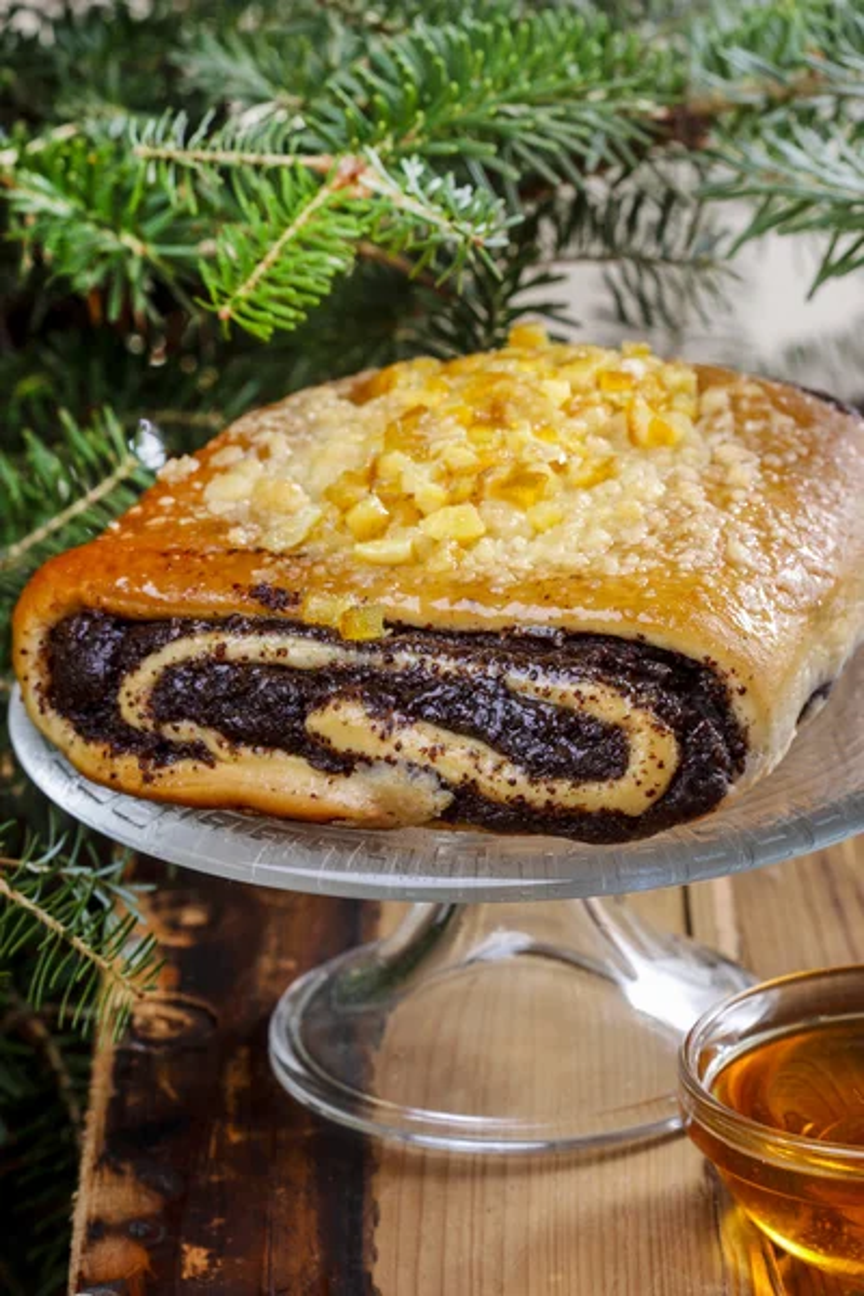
sensor-to-point at column 158, row 394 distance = 698 mm
sensor-to-glass cake stand base seen at column 500, row 1029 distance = 595 mm
sensor-to-swirl of poppy seed filling distance = 518 mm
